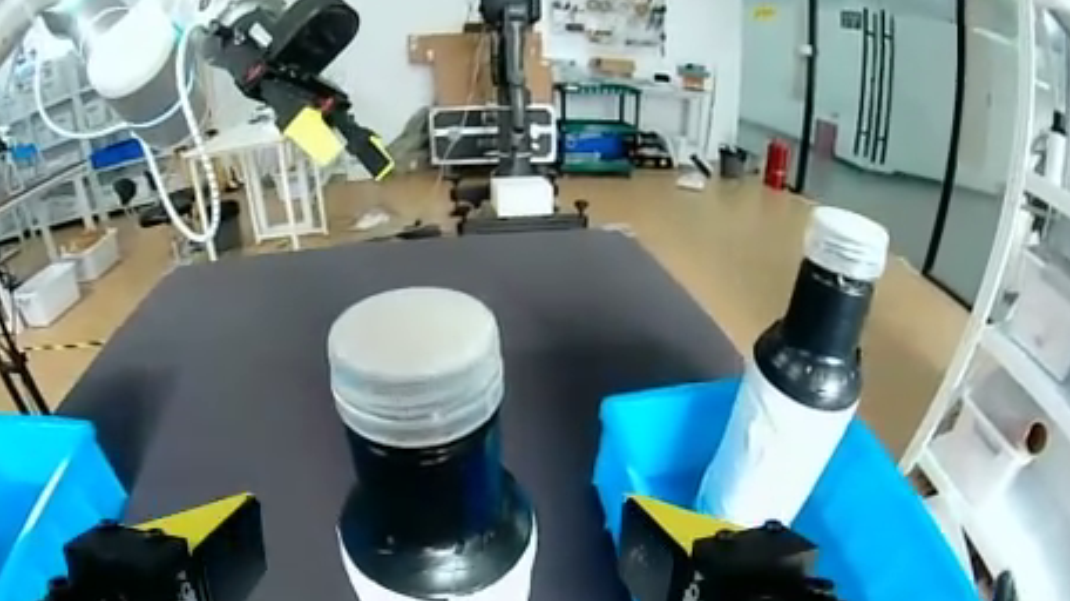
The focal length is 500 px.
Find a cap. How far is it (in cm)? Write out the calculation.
Position in the image: (414, 355)
Edge pixels: (330, 376), (501, 360)
Size in pixels = sqrt((501 - 330)^2 + (376 - 360)^2) = 172 px
Actual size ≈ 3.7 cm
Depth = focal length * actual size / size in pixels = 500 * 3.7 / 172 = 10.8 cm
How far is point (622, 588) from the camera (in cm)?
24.4
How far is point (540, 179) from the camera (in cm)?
247.5
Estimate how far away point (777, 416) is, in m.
0.192
